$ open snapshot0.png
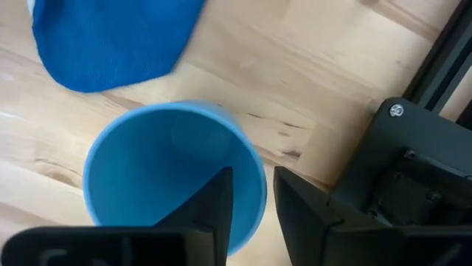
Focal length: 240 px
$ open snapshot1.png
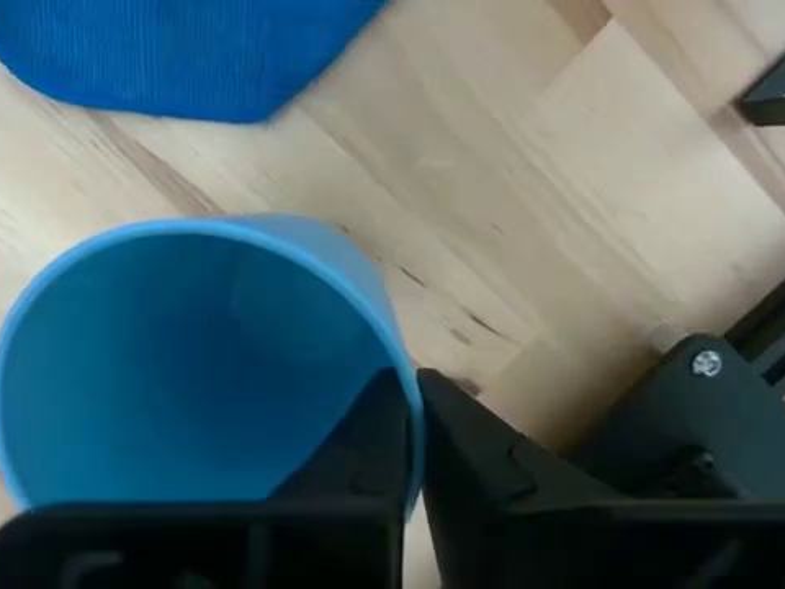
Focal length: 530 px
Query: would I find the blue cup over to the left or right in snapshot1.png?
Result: left
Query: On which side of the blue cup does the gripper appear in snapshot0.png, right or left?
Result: right
